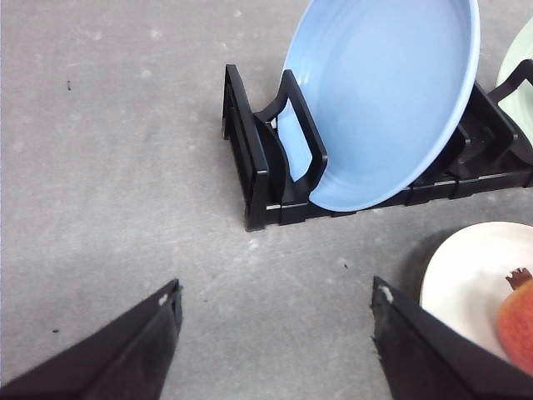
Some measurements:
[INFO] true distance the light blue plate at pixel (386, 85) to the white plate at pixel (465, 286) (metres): 0.180
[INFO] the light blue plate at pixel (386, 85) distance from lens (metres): 0.299
